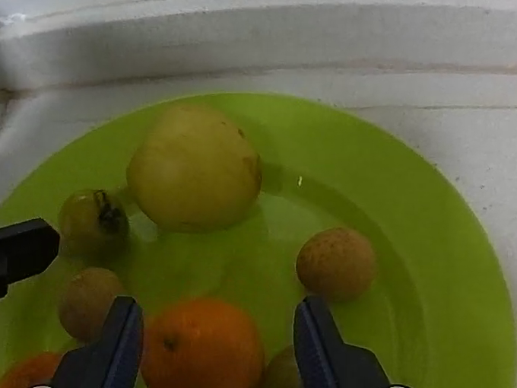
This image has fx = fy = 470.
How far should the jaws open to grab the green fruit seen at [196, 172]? 4.7 cm
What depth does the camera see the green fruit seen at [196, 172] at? 16.4 cm
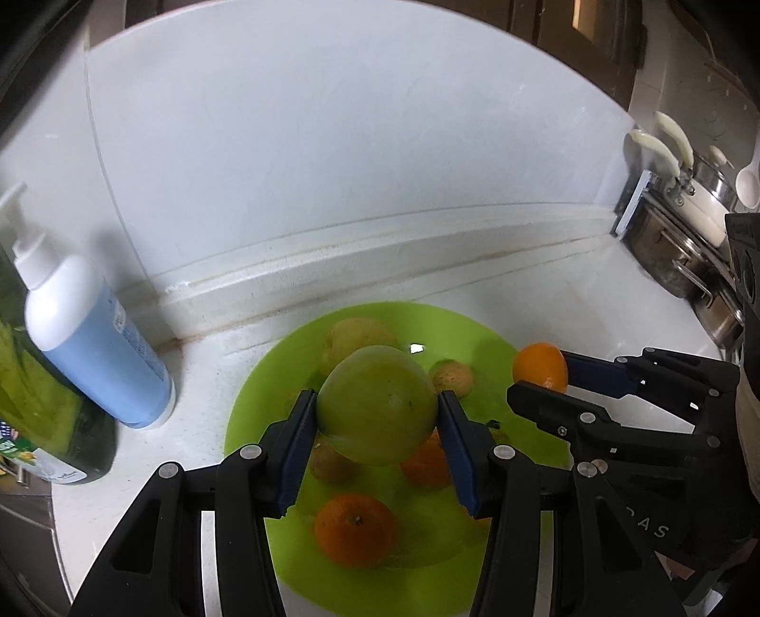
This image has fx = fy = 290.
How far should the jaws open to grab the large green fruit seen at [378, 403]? 4.5 cm
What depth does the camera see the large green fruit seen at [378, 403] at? 9.7 cm
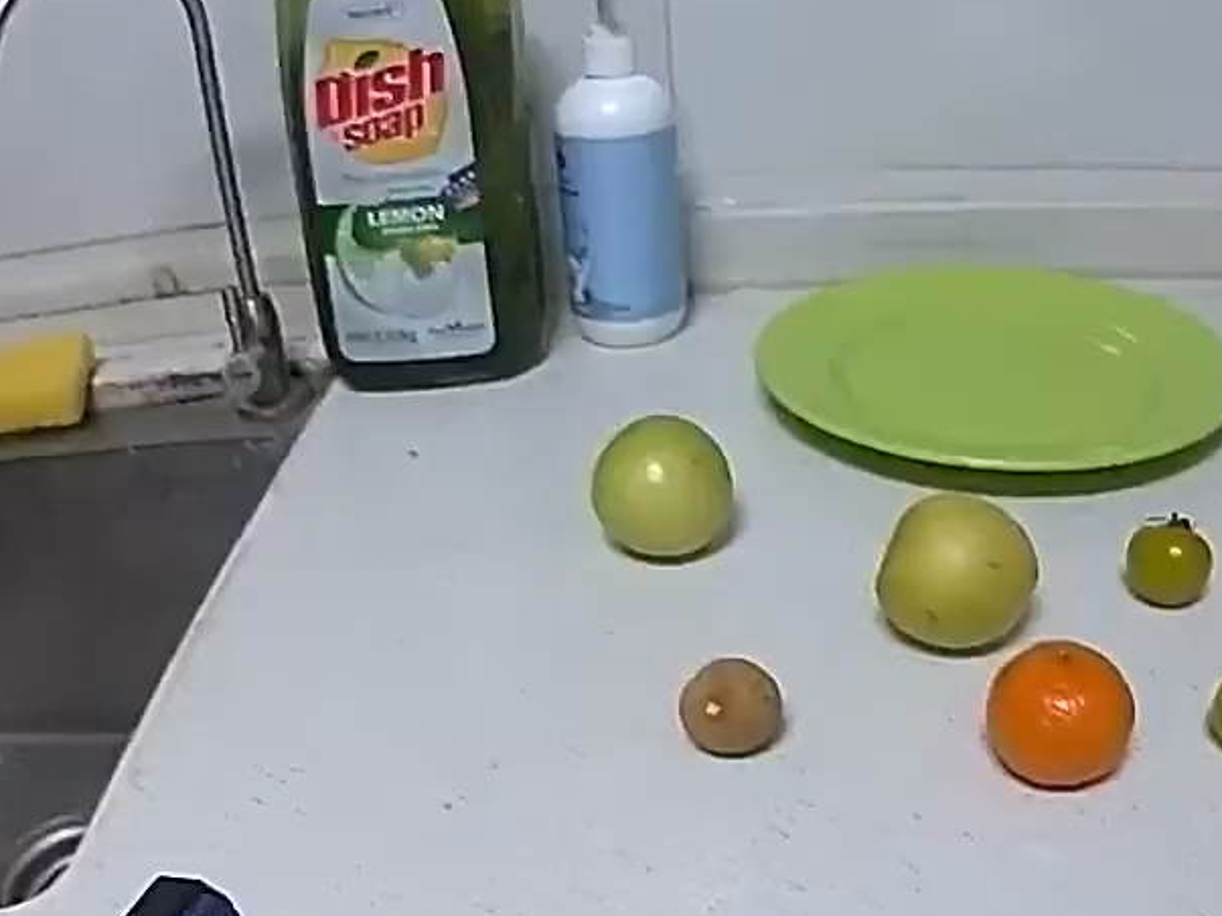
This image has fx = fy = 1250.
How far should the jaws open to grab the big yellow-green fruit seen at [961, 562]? 4.9 cm
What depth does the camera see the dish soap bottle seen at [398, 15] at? 49.4 cm
